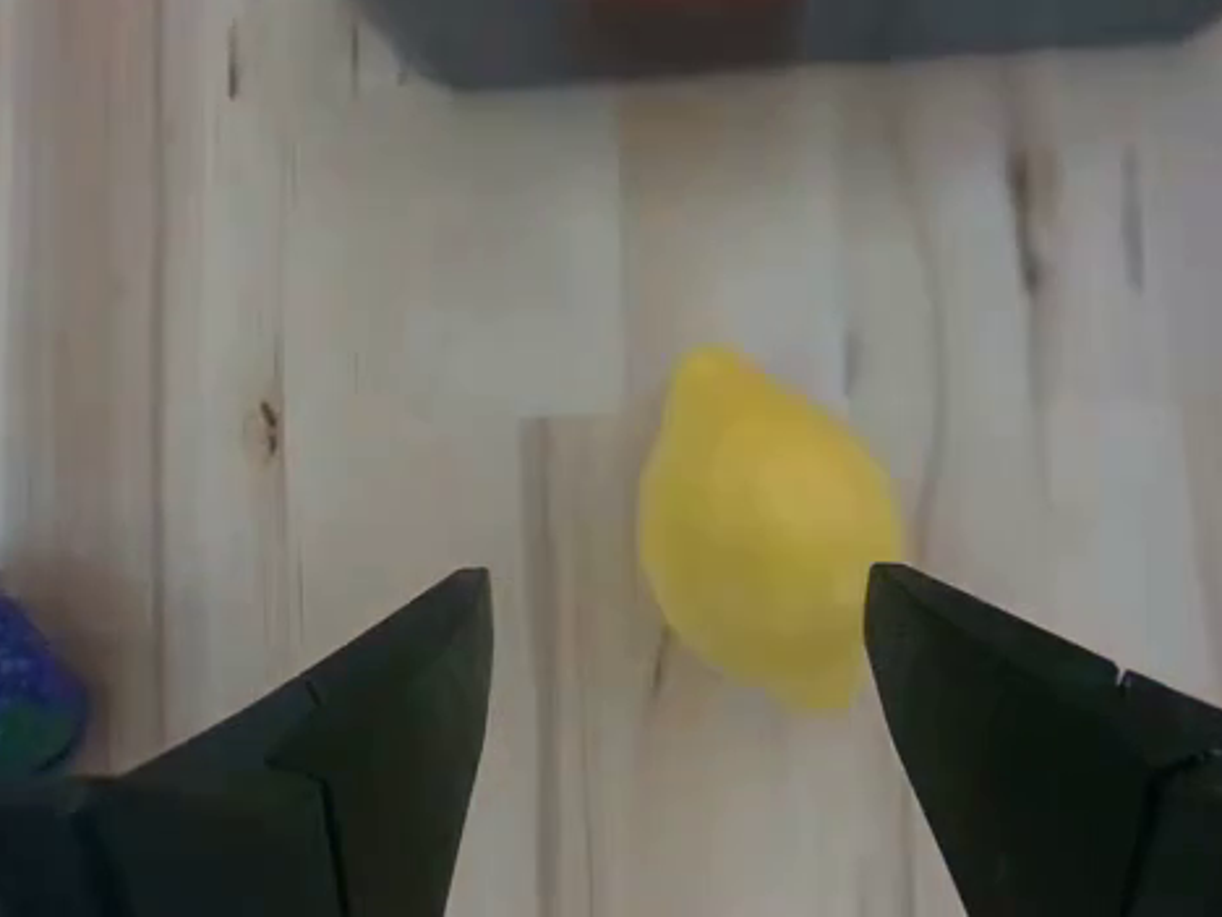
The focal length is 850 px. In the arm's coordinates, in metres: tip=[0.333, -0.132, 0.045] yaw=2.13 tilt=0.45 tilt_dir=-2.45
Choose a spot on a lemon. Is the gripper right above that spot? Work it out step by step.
Lemon: pixel (768, 563)
Going straight down, the gripper lands at: (672, 570)
Offset right in the image ≈ 0.014 m
Offset up in the image ≈ 0.003 m
Image right, in the arm's axes = (cos(yaw), sin(yaw)) = (cos(2.13), sin(2.13)) = (-0.531, 0.848)
Image up, in the arm's axes = (-sin(yaw), cos(yaw)) = (-0.848, -0.531)
Move = offset right × image right + offset up × image up = 0.014 × (-0.531, 0.848) + 0.003 × (-0.848, -0.531) = (-0.010, 0.010) m
New position = tip + move = (0.333, -0.132) + (-0.010, 0.010) = (0.323, -0.122) m
Length of the move = √((-0.010)² + 0.010²) = 0.014 m
Lined up (within 0.02 m)? 0.014 < 0.02, so yes
